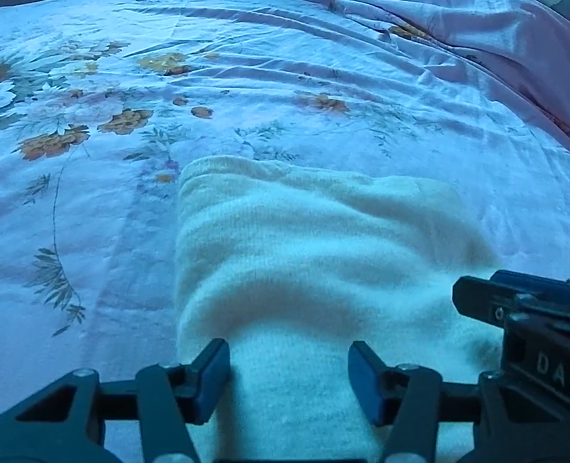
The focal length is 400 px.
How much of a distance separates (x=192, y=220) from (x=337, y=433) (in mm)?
131

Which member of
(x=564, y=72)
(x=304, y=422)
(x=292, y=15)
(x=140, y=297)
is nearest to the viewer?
(x=304, y=422)

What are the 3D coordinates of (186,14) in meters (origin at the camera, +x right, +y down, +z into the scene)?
(-0.177, -0.395, 0.619)

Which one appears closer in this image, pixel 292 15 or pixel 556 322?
pixel 556 322

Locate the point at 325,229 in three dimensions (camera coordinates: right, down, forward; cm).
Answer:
(2.2, -0.1, 21.8)

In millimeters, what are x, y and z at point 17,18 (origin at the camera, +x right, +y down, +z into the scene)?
(-588, -483, 621)

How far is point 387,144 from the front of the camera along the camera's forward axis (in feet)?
1.15

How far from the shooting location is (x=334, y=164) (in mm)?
310

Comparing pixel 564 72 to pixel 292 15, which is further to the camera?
pixel 292 15

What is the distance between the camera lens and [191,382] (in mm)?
105

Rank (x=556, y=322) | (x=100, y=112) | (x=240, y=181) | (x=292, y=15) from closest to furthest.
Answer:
(x=556, y=322) < (x=240, y=181) < (x=100, y=112) < (x=292, y=15)

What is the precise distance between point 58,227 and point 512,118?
588 millimetres

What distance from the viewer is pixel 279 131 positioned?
335 millimetres

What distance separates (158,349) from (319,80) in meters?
0.37

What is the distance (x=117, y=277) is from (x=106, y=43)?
42.5cm

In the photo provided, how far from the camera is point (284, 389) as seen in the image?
5.56 inches

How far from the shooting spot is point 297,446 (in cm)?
12.6

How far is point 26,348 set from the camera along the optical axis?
0.15 metres

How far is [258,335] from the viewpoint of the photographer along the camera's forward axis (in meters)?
0.16

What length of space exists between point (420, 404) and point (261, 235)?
0.430 ft

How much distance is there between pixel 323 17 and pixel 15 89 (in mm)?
628

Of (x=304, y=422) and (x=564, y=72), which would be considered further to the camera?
(x=564, y=72)

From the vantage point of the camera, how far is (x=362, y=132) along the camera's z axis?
1.179 ft
